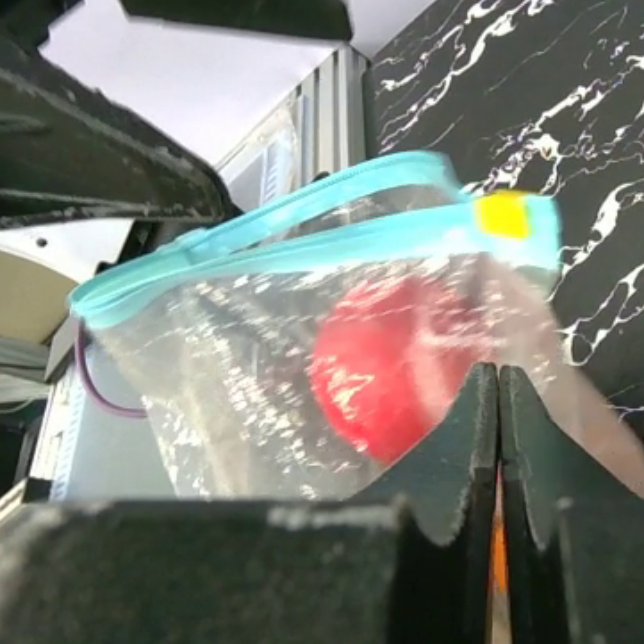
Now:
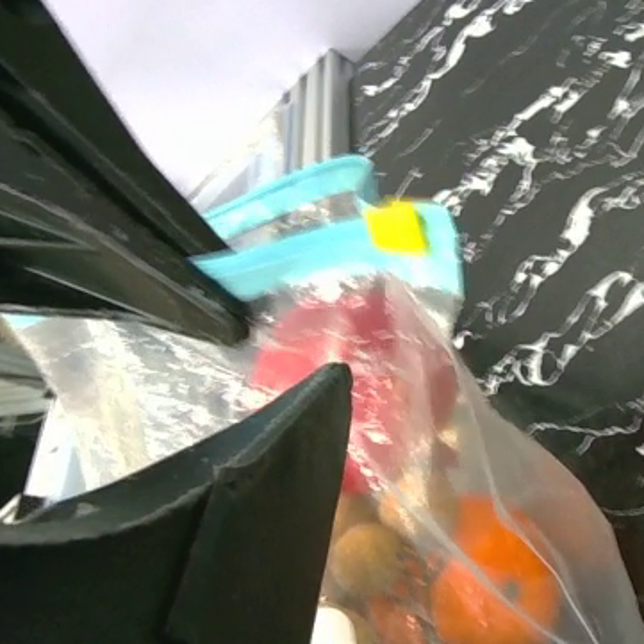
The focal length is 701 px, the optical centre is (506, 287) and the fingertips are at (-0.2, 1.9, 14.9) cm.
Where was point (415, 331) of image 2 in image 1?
[516, 306]
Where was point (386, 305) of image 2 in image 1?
[486, 283]
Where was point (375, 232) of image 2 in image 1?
[481, 217]
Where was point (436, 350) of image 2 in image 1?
[535, 323]
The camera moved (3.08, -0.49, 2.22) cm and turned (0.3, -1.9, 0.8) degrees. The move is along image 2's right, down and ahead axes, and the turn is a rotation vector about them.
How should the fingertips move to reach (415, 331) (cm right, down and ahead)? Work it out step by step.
Same point in image 1: (516, 306)
Lens distortion: small
With the camera's turn undone = (516, 306) rotated by (-0.3, 1.9, -0.8) degrees = (540, 309)
Shift in x = 540 - 415 = 125 px
Pixels from centre = 540 - 506 = 34 px
Depth = (focal length * move right - pixels from centre * move ahead) / shift = (701 * 3.08 - 34 * 2.22) / 125 = (2159.08 - 75.48) / 125 = 2083.6 / 125 = 16.7 cm
Right of the camera = (x - centre x) * depth / focal length = (415 - 506) * 16.7 / 701 = -2.2 cm
Down from the camera = (y - centre y) * depth / focal length = (331 - 287) * 16.7 / 701 = 1.0 cm
Offset = (right, down, depth) - fingertips = (-2.2, 1.0, 16.7) - (-0.2, 1.9, 14.9) = (-2.0, -0.9, 1.8) cm
Between the fingers? no
